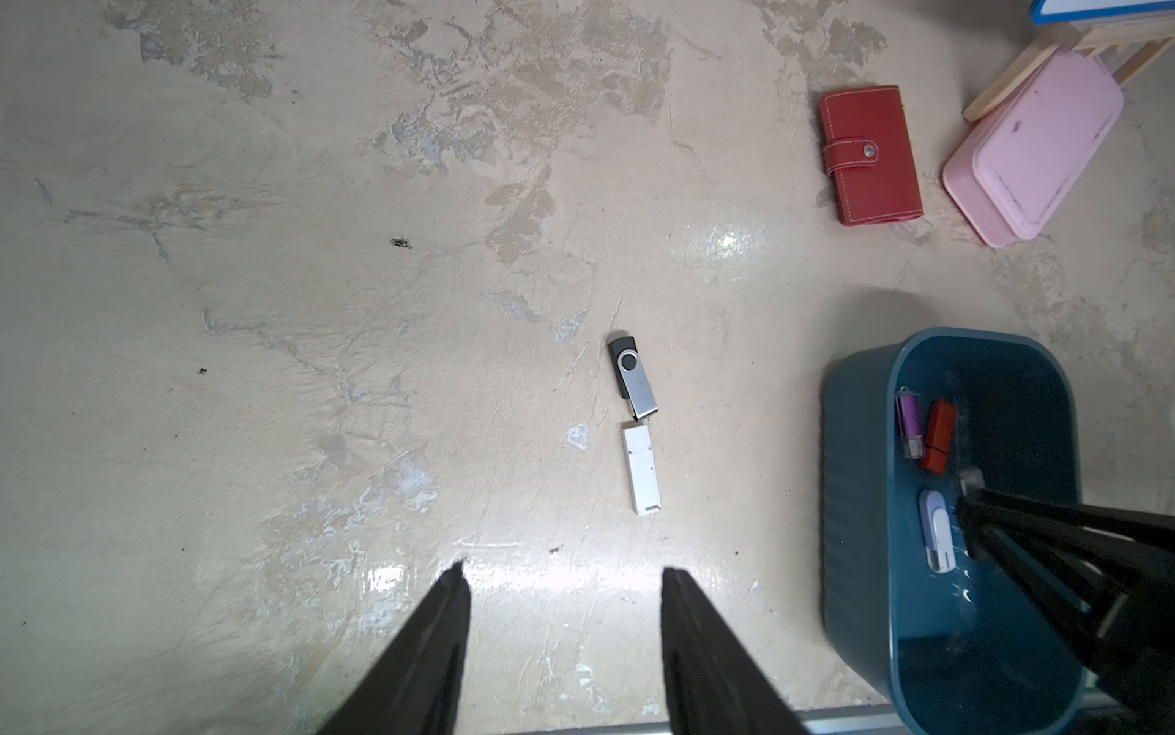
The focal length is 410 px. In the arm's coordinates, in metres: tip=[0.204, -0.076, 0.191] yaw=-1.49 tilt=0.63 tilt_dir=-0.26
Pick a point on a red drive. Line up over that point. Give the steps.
Red drive: pixel (940, 432)
Spot straight below the gripper: (511, 475)
Error right in the picture ≈ 0.347 m
Error up in the picture ≈ 0.022 m
Picture right, in the arm's axes = (cos(yaw), sin(yaw)) = (cos(-1.49), sin(-1.49)) = (0.081, -0.997)
Picture up, in the arm's axes = (-sin(yaw), cos(yaw)) = (0.997, 0.081)
Move = error right · picture right + error up · picture up = 0.347 · (0.081, -0.997) + 0.022 · (0.997, 0.081) = (0.050, -0.344) m
Target = tip + move = (0.204, -0.076) + (0.050, -0.344) = (0.254, -0.420) m
Length of the move = √(0.050² + (-0.344)²) = 0.348 m
Lined up before the move (within 0.02 m)? 0.348 ≥ 0.02, so no
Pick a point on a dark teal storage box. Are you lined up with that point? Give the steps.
Dark teal storage box: pixel (952, 644)
Spot straight below the gripper: (511, 475)
Error right in the picture ≈ 0.354 m
Error up in the picture ≈ -0.136 m
Picture right, in the arm's axes = (cos(yaw), sin(yaw)) = (cos(-1.49), sin(-1.49)) = (0.081, -0.997)
Picture up, in the arm's axes = (-sin(yaw), cos(yaw)) = (0.997, 0.081)
Move = error right · picture right + error up · picture up = 0.354 · (0.081, -0.997) + (-0.136) · (0.997, 0.081) = (-0.107, -0.364) m
Target = tip + move = (0.204, -0.076) + (-0.107, -0.364) = (0.097, -0.440) m
Length of the move = √((-0.107)² + (-0.364)²) = 0.379 m
Lined up (within 0.02 m)? 0.379 ≥ 0.02, so no
